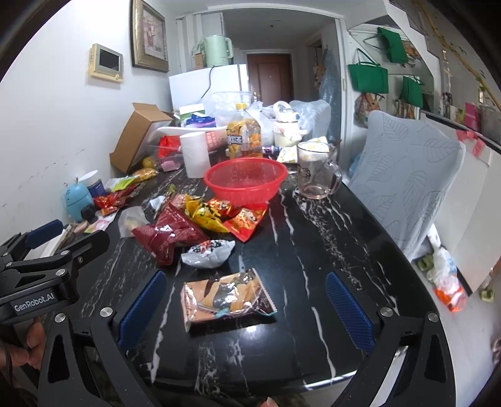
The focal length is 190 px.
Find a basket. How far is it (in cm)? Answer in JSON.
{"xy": [251, 180], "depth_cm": 48.9}
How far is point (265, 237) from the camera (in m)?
0.31
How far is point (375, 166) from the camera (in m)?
0.56
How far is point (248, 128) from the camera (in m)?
0.48
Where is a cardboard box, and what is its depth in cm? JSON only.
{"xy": [147, 117], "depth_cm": 54.6}
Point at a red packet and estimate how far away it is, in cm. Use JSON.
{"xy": [242, 225], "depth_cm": 31.7}
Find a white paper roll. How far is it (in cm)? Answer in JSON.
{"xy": [193, 143], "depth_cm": 49.2}
